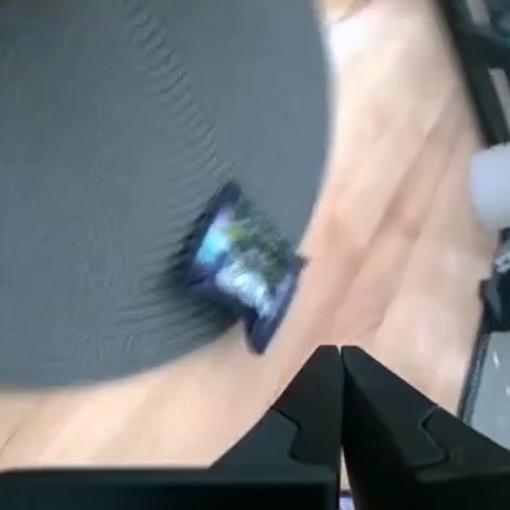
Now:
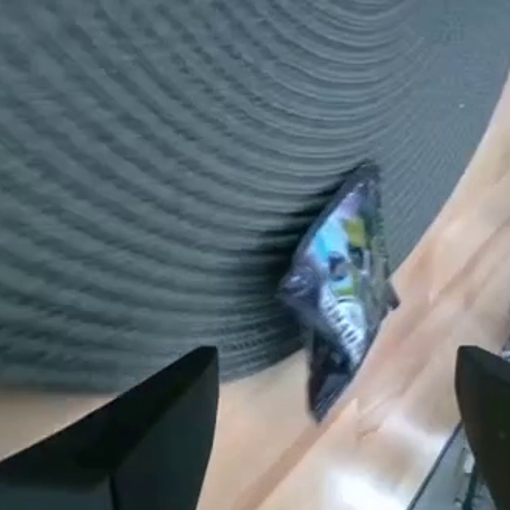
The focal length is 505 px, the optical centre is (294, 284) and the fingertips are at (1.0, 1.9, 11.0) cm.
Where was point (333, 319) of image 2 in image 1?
[234, 290]
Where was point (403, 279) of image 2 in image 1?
[318, 243]
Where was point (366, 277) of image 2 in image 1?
[253, 255]
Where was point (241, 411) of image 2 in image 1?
[212, 375]
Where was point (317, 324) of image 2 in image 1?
[230, 298]
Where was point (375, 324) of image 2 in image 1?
[288, 281]
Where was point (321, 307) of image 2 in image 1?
[221, 287]
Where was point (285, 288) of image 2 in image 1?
[189, 285]
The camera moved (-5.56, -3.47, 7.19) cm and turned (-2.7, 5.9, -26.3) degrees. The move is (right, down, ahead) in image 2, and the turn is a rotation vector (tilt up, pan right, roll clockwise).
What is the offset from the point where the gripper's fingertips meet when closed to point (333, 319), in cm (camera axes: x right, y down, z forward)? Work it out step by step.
Match in image 1: (234, 290)
Lens distortion: small
With the camera's turn undone = (234, 290) rotated by (2.7, -5.9, 26.3) degrees = (191, 227)
Shift in x = 191 - 333 = -142 px
Pixels from centre = 191 - 294 = -103 px
Depth = (focal length * move right - pixels from centre * move ahead) / shift = (505 * (-5.56) - (-103) * 7.19) / (-142) = (-2807.8 - (-740.57)) / (-142) = -2067.23 / (-142) = 14.6 cm
Right of the camera = (x - centre x) * depth / focal length = (333 - 294) * 14.6 / 505 = 1.1 cm
Down from the camera = (y - centre y) * depth / focal length = (319 - 284) * 14.6 / 505 = 1.0 cm
Offset = (right, down, depth) - fingertips = (1.1, 1.0, 14.6) - (1.0, 1.9, 11.0) = (0.1, -0.9, 3.6) cm
If I closed now, would that point be between the fingertips? no
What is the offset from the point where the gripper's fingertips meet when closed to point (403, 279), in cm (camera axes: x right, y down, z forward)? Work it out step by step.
Match in image 1: (318, 243)
Lens distortion: small
With the camera's turn undone = (318, 243) rotated by (2.7, -5.9, 26.3) degrees = (289, 223)
Shift in x = 289 - 403 = -114 px
Pixels from centre = 289 - 294 = -5 px
Depth = (focal length * move right - pixels from centre * move ahead) / shift = (505 * (-5.56) - (-5) * 7.19) / (-114) = (-2807.8 - (-35.95)) / (-114) = -2771.85 / (-114) = 24.3 cm
Right of the camera = (x - centre x) * depth / focal length = (403 - 294) * 24.3 / 505 = 5.2 cm
Down from the camera = (y - centre y) * depth / focal length = (279 - 284) * 24.3 / 505 = -0.2 cm
Offset = (right, down, depth) - fingertips = (5.2, -0.2, 24.3) - (1.0, 1.9, 11.0) = (4.2, -2.1, 13.3) cm
If I closed now, would that point be between the fingertips? no
